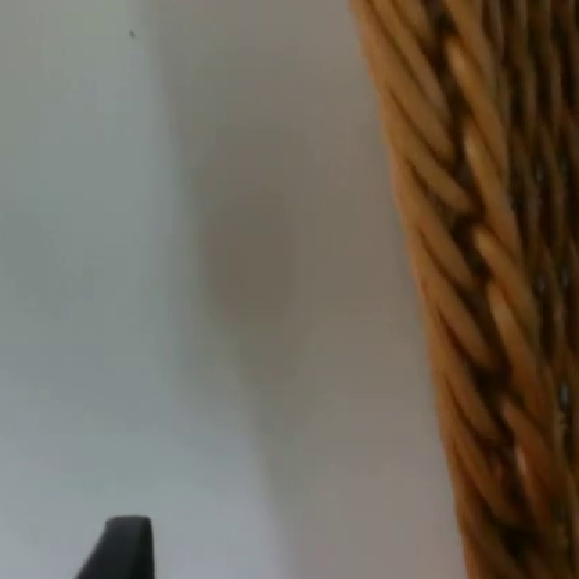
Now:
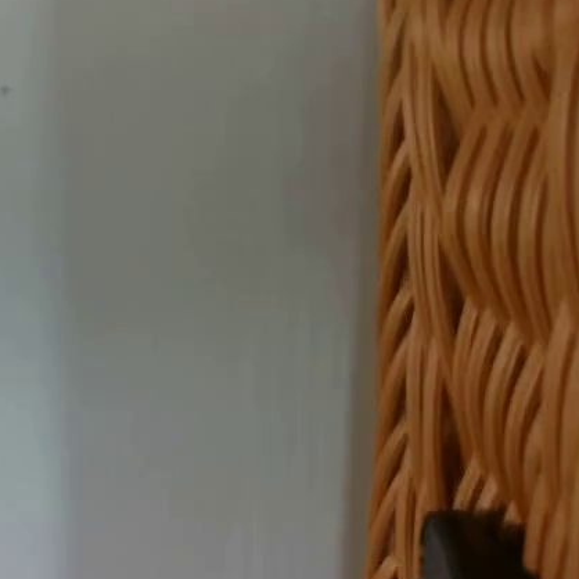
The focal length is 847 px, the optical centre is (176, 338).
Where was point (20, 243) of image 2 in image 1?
[163, 180]
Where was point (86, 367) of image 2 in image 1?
[226, 296]
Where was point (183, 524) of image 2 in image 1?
[326, 454]
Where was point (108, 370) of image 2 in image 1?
[246, 298]
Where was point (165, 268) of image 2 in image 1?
[294, 199]
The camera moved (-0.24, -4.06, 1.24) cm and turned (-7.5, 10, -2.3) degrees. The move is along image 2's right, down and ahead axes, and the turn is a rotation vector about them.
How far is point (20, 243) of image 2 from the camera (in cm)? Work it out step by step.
In image 1: (163, 180)
Lens distortion: small
Corrected for the turn = (163, 180) rotated by (7.5, -10, 2.3) degrees = (19, 54)
Disparity in y = 54 - 243 = -189 px
Pixels from centre = 54 - 338 = -284 px
Depth = (focal length * move down - pixels from centre * move ahead) / disparity = (847 * (-4.06) - (-284) * 1.24) / (-189) = (-3438.82 - (-352.16)) / (-189) = -3086.66 / (-189) = 16.3 cm
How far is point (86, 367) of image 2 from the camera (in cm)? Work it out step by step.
In image 1: (226, 296)
Lens distortion: small
Corrected for the turn = (226, 296) rotated by (7.5, -10, 2.3) degrees = (81, 182)
Disparity in y = 182 - 367 = -185 px
Pixels from centre = 182 - 338 = -156 px
Depth = (focal length * move down - pixels from centre * move ahead) / disparity = (847 * (-4.06) - (-156) * 1.24) / (-185) = (-3438.82 - (-193.44)) / (-185) = -3245.38 / (-185) = 17.5 cm
